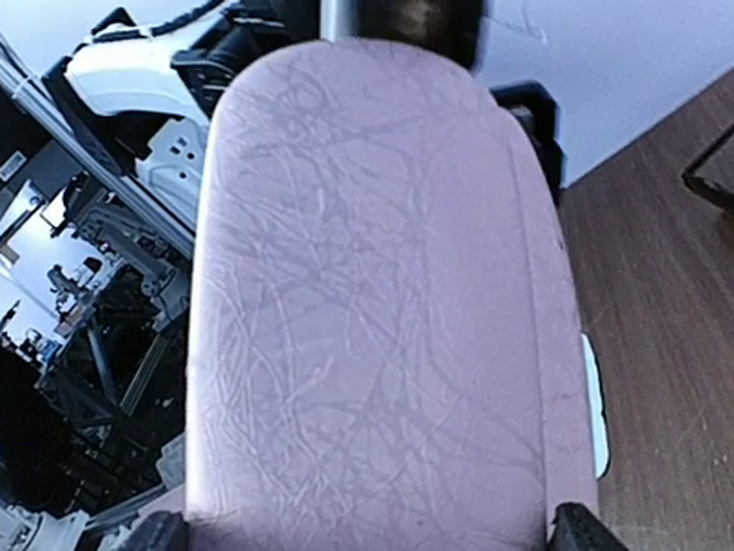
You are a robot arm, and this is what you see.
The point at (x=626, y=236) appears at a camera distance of 514 mm.
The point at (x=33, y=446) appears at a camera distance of 2633 mm.
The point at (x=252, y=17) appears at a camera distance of 261 mm.
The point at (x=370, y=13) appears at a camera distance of 138 mm.
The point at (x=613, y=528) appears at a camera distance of 339 mm.
